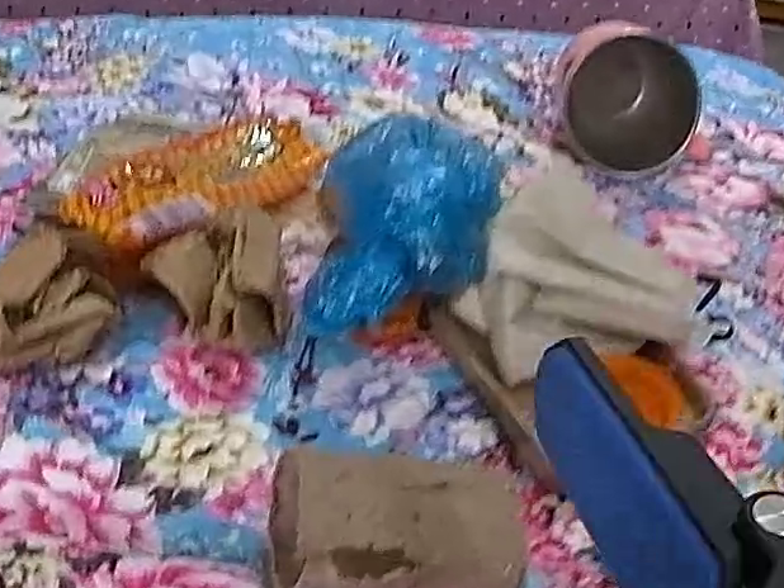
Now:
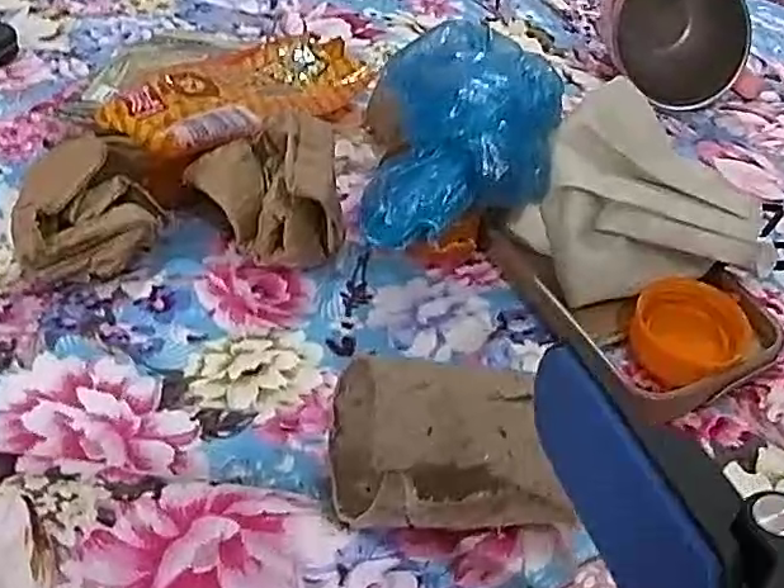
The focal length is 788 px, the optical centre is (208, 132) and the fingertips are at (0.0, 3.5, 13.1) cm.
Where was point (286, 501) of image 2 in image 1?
[226, 573]
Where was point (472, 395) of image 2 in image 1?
[388, 485]
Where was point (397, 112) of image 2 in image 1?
[341, 204]
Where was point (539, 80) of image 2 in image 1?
[477, 171]
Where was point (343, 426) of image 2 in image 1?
[281, 504]
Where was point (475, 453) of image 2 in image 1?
[390, 537]
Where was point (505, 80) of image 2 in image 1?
[443, 173]
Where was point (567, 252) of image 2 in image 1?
[503, 334]
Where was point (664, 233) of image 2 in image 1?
[596, 313]
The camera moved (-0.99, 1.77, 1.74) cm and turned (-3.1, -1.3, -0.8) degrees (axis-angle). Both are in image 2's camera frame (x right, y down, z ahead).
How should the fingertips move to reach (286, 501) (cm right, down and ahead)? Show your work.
Match in image 1: (226, 573)
Lens distortion: large, but it mostly cancels out here
With the camera's turn undone = (226, 573) rotated by (3.1, 1.3, 0.8) degrees = (237, 519)
Parallax in x = 237 - 286 = -49 px
Pixels from centre = 237 - 208 = 29 px
Depth = (focal length × move right - pixels from centre × move ahead) / parallax = (788 × (-0.99) - 29 × 1.74) / (-49) = (-780.12 - 50.46) / (-49) = -830.58 / (-49) = 17.0 cm
Right of the camera ≈ 1.8 cm
Down from the camera ≈ 8.7 cm
From the fingertips = (right, down, depth) - fingertips = (1.8, 8.7, 17.0) - (0.0, 3.5, 13.1) = (1.8, 5.2, 3.9) cm
Would closing now pinch that exact spot? no
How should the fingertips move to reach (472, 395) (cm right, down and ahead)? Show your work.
Match in image 1: (388, 485)
Lens distortion: large, but it mostly cancels out here
With the camera's turn undone = (388, 485) rotated by (3.1, 1.3, 0.8) degrees = (398, 439)
Parallax in x = 398 - 472 = -74 px
Pixels from centre = 398 - 208 = 190 px
Depth = (focal length × move right - pixels from centre × move ahead) / parallax = (788 × (-0.99) - 190 × 1.74) / (-74) = (-780.12 - 330.6) / (-74) = -1110.72 / (-74) = 15.0 cm
Right of the camera ≈ 5.5 cm
Down from the camera ≈ 5.4 cm
From the fingertips = (right, down, depth) - fingertips = (5.5, 5.4, 15.0) - (0.0, 3.5, 13.1) = (5.5, 1.9, 1.9) cm
Would closing now pinch that exact spot? no
